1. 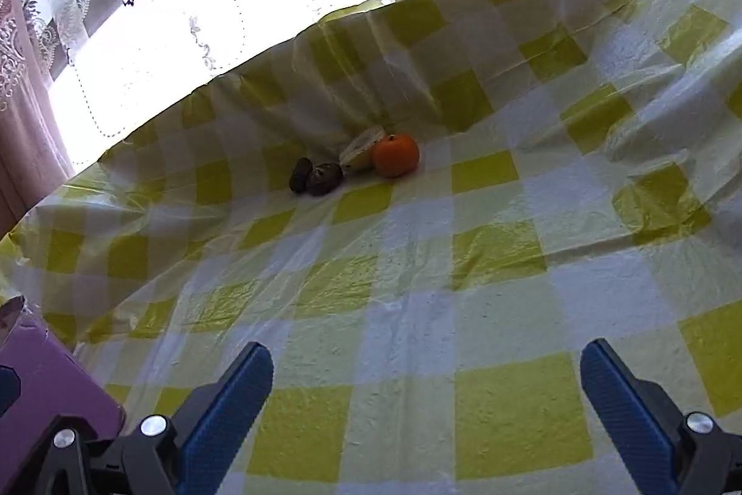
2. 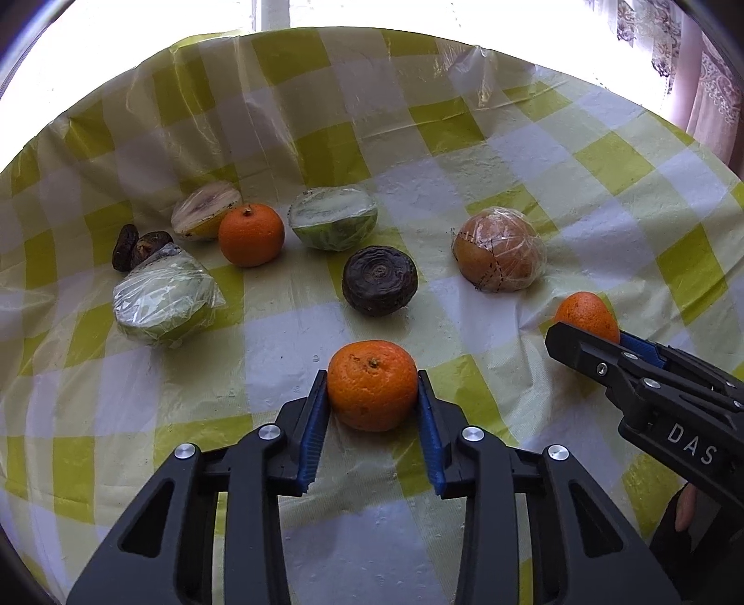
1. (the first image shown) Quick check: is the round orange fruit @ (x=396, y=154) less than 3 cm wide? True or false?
False
